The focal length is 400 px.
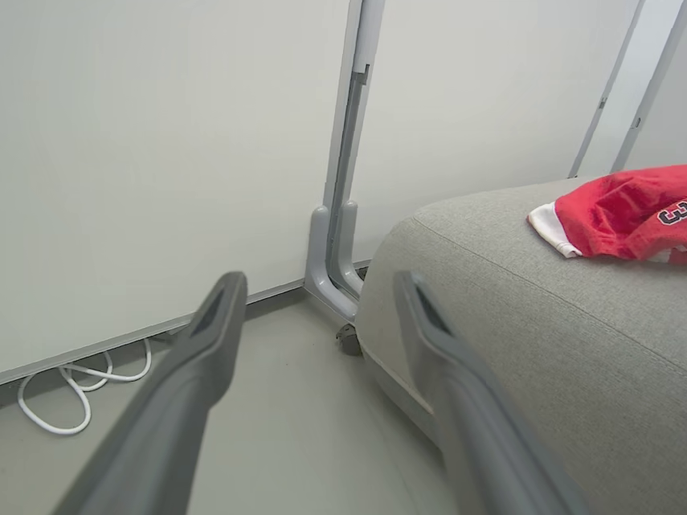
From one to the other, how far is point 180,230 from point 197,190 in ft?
0.23

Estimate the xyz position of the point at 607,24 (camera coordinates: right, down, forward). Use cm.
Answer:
(75.5, -66.6, 110.0)

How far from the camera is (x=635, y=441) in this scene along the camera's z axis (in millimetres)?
331

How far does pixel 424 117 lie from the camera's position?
0.84 m

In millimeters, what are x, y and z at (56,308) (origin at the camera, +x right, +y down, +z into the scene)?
(-402, 72, 530)

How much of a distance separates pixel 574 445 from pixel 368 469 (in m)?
0.30

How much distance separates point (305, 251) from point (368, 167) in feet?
0.70

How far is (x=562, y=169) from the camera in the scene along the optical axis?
1385 mm

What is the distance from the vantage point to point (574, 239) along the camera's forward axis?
436mm

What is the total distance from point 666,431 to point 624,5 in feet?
4.29

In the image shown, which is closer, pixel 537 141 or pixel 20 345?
pixel 20 345

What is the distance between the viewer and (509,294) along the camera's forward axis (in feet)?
1.39

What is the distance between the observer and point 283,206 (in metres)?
0.71

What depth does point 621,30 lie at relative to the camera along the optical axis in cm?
114.5

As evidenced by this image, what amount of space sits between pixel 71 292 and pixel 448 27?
2.620 ft

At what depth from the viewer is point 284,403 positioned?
0.65 m

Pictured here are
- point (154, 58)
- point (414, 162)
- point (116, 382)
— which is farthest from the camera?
point (414, 162)

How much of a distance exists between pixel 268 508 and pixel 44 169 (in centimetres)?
50.5

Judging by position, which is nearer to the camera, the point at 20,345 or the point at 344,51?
the point at 20,345

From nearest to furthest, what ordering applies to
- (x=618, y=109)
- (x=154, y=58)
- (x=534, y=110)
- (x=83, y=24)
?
(x=83, y=24), (x=154, y=58), (x=534, y=110), (x=618, y=109)

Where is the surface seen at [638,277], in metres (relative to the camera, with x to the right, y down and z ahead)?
(0.299, 0.020, 0.399)

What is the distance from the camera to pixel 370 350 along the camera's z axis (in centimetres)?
60.5

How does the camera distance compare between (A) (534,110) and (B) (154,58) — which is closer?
(B) (154,58)
